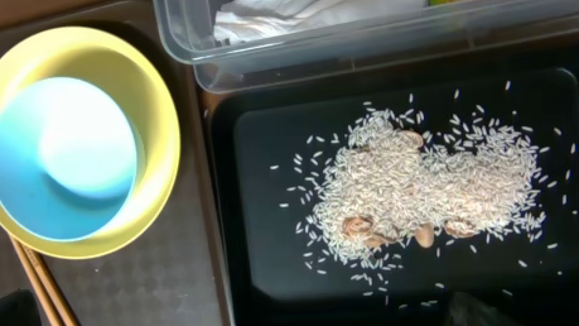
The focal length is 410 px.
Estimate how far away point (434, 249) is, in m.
0.306
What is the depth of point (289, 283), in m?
0.327
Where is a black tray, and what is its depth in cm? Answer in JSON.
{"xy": [303, 311], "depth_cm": 32.6}
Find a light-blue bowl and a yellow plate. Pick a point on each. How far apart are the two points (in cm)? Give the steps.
Light-blue bowl: pixel (61, 156), depth: about 34.8 cm
Yellow plate: pixel (76, 52), depth: about 33.6 cm
Difference across the image: about 8.6 cm
Depth difference = 34.8 - 33.6 = 1.2 cm
Total distance = sqrt(difference across the image^2 + depth difference^2) = sqrt(8.6^2 + 1.2^2) = 8.7 cm
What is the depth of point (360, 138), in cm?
31.0
